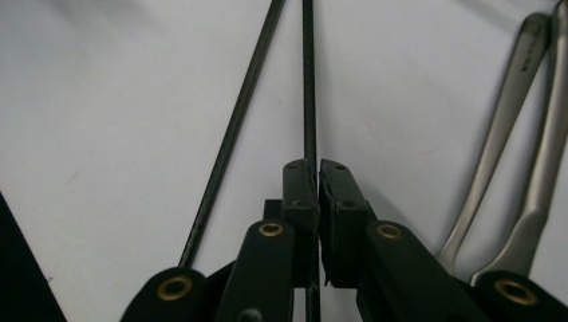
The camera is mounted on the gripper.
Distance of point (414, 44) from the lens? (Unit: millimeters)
143
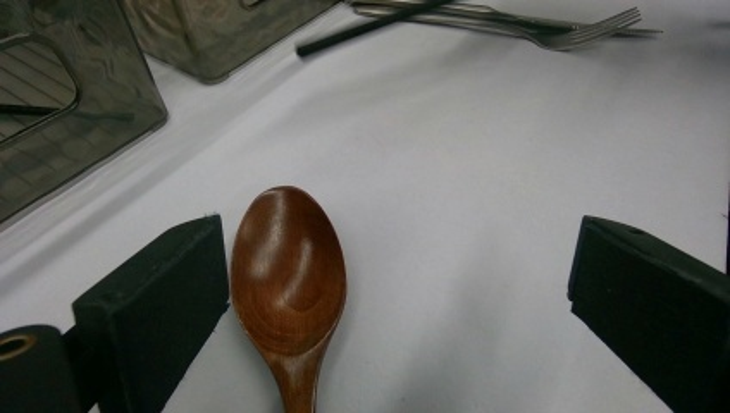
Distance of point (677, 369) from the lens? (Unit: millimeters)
62
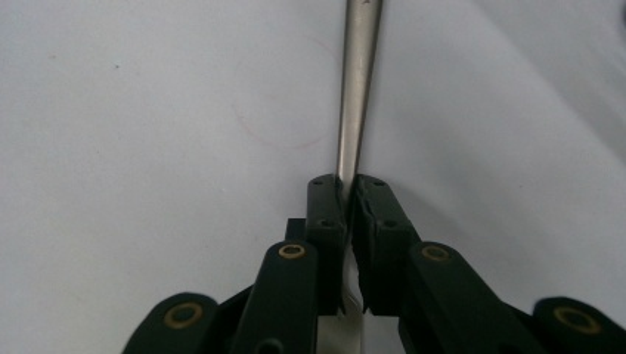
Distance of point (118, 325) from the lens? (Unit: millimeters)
110
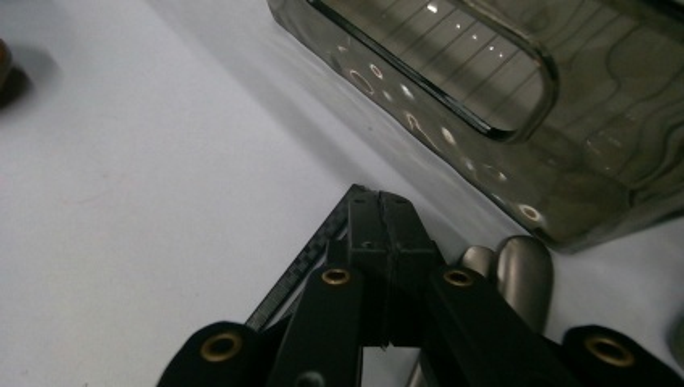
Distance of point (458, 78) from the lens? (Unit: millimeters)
129
